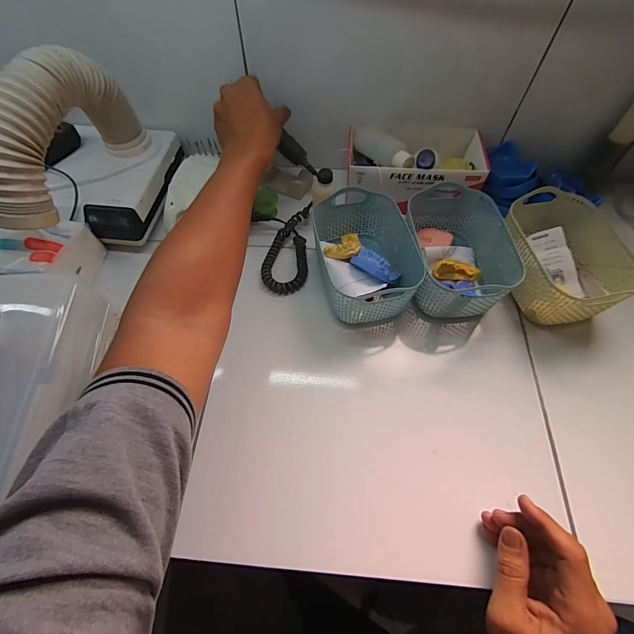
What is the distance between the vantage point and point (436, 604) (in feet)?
1.83

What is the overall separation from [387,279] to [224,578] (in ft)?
1.72

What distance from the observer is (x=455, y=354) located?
48.5 centimetres

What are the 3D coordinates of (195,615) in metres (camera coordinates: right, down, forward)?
(-0.183, 0.447, 0.504)

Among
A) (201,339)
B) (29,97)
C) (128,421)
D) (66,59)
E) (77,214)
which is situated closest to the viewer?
(128,421)

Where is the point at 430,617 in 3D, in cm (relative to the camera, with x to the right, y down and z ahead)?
(18.7, 49.5, 55.4)

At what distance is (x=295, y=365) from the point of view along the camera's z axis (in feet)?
1.58

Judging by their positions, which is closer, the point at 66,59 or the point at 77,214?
the point at 66,59

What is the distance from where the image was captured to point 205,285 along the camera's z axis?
294mm

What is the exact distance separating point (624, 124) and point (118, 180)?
2.469 feet

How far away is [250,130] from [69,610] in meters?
0.44

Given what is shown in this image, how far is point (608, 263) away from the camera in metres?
0.44

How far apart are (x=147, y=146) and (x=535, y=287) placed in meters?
0.60

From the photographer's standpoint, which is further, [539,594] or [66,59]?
[66,59]

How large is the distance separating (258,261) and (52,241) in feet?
0.86

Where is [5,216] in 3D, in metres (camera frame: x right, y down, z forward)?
(-0.334, -0.107, 0.361)

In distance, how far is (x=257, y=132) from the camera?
0.40m

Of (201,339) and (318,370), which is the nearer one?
(201,339)

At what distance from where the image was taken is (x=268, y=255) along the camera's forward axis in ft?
1.66

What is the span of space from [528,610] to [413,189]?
1.613 feet

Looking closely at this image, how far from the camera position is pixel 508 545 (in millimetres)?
297

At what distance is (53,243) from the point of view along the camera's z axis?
0.44m

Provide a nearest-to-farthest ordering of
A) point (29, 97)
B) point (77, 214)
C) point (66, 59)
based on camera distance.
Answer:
point (29, 97) → point (66, 59) → point (77, 214)
